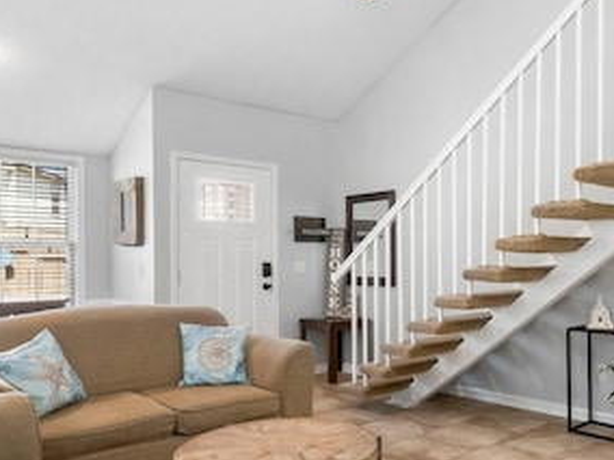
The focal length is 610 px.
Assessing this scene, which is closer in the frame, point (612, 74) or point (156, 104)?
point (612, 74)

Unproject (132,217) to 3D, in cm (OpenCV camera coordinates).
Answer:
(-142, -9, 558)

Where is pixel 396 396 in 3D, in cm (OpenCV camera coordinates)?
(73, 133, 476)

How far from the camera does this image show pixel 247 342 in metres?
3.82

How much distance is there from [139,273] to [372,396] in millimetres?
2350

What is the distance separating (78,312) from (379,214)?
10.0 ft

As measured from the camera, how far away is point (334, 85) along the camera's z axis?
597 cm

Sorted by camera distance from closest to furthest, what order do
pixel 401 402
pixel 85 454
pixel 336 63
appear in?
pixel 85 454 < pixel 401 402 < pixel 336 63

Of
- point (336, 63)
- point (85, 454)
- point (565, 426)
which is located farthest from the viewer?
point (336, 63)

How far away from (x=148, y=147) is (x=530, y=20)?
3304 millimetres

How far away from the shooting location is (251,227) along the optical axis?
5.96 m

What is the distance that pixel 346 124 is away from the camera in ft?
21.1

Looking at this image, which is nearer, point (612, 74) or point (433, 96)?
point (612, 74)

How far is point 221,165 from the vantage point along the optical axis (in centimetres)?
580

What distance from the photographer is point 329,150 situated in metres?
6.52

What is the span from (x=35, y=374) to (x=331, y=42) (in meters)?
3.58

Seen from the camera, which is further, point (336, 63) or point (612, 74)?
point (336, 63)

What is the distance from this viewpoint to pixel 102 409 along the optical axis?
317cm

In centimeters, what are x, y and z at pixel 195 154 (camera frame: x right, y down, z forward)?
(-90, -64, 560)

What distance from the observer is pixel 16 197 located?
5.97 metres

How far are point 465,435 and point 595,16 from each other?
3021 mm

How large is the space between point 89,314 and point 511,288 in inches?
103

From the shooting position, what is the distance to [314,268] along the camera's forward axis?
6.32 metres
